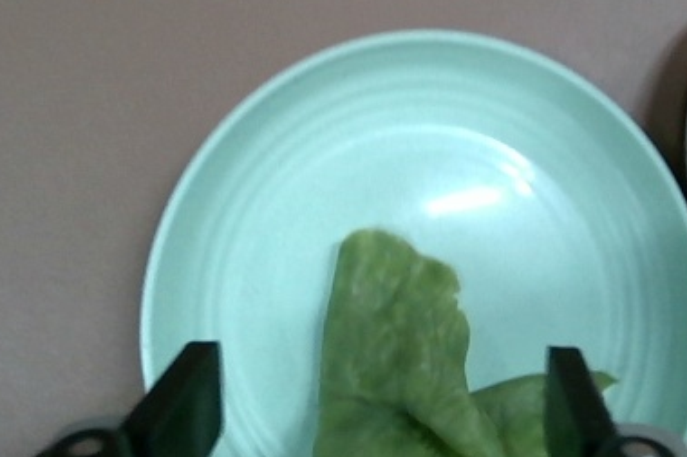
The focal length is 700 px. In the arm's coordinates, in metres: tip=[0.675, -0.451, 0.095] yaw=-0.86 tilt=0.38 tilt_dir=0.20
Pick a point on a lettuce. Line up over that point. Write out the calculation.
Lettuce: at (385, 383)
Spot straight below the gripper: (353, 364)
Offset right in the picture ≈ 0.010 m
Offset up in the picture ≈ -0.006 m
Picture right, in the arm's axes = (cos(yaw), sin(yaw)) = (cos(-0.86), sin(-0.86)) = (0.652, -0.758)
Picture up, in the arm's axes = (-sin(yaw), cos(yaw)) = (0.758, 0.652)
Move = offset right * picture right + offset up * picture up = 0.010 * (0.652, -0.758) + (-0.006) * (0.758, 0.652) = (0.002, -0.011) m
New position = tip + move = (0.675, -0.451) + (0.002, -0.011) = (0.677, -0.462) m
Length of the move = sqrt(0.002^2 + (-0.011)^2) = 0.011 m
Lined up before the move (within 0.02 m)? 0.011 < 0.02, so yes
